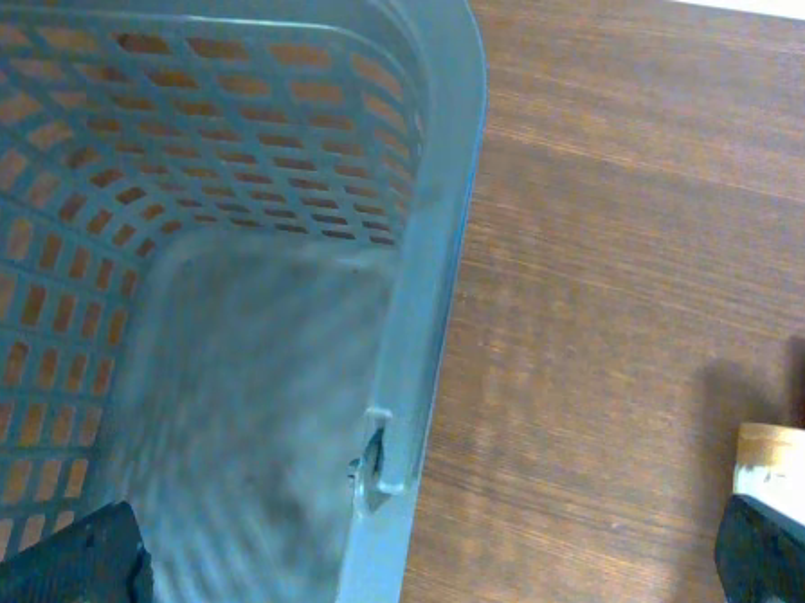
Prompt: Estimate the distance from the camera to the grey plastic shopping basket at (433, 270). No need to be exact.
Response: ~0.15 metres

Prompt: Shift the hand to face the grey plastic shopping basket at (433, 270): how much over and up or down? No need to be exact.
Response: right 0.00 metres, then up 0.02 metres

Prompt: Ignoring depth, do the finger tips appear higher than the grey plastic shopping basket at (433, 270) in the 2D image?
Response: no

